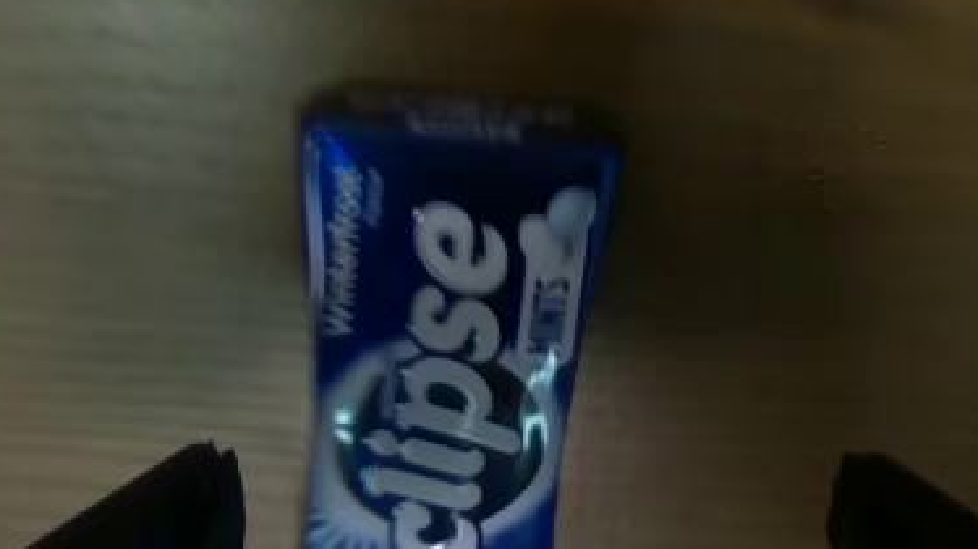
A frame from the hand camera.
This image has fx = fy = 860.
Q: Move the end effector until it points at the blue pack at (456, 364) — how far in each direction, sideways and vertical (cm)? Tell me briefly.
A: That's 1.2 cm left and 0.4 cm up.
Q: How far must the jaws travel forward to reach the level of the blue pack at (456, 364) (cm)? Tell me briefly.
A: Around 1.1 cm to go.
